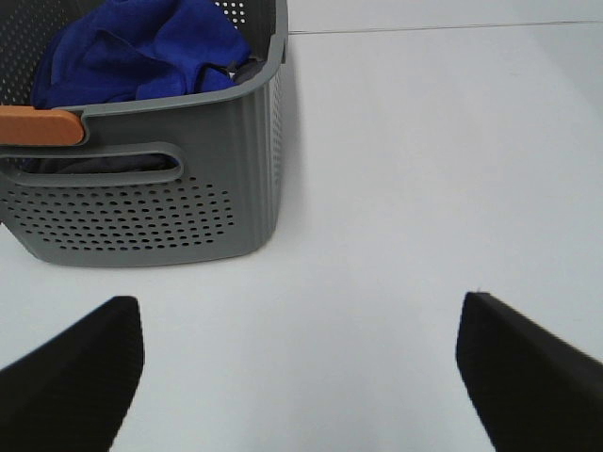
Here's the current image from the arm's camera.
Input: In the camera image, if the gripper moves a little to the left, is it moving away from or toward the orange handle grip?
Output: Toward
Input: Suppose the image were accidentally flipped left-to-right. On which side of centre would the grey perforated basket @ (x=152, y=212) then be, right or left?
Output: Right
